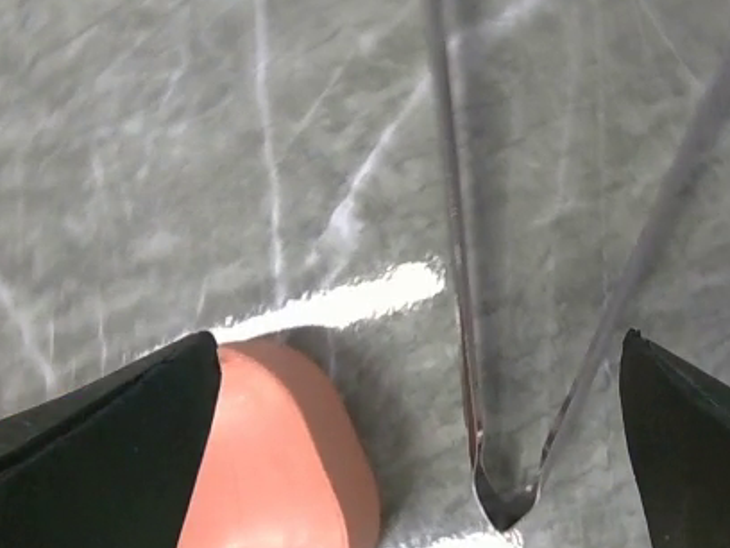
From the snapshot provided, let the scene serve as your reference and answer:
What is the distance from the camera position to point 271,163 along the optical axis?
0.268m

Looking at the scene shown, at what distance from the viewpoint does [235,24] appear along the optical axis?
27.2cm

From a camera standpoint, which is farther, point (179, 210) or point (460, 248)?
point (179, 210)

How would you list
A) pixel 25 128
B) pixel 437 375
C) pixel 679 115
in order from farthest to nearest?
1. pixel 25 128
2. pixel 437 375
3. pixel 679 115

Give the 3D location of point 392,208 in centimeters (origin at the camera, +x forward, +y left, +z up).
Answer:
(25.3, -1.0, 2.3)

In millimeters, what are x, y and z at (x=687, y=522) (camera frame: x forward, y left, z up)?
(105, -50, -39)

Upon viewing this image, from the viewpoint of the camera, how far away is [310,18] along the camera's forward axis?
262 millimetres

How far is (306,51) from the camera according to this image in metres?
0.263

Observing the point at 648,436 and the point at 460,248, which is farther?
the point at 460,248

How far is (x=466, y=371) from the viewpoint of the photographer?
9.66 inches

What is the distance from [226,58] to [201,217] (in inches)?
2.41

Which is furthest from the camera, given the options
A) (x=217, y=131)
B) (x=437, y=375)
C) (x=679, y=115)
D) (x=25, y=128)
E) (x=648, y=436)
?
(x=25, y=128)

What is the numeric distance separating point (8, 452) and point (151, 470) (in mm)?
35

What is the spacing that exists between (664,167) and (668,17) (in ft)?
0.164

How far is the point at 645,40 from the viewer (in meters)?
0.224

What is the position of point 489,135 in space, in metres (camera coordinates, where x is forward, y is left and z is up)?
(0.241, -0.043, 0.048)

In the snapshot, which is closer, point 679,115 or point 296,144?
point 679,115

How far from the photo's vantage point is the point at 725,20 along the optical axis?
0.709 feet

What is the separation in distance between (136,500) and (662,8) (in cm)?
21.2

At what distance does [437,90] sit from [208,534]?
7.33 inches

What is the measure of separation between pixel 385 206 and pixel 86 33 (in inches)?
5.68

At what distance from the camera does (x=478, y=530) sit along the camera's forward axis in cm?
24.5

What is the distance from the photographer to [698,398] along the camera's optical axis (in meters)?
0.102
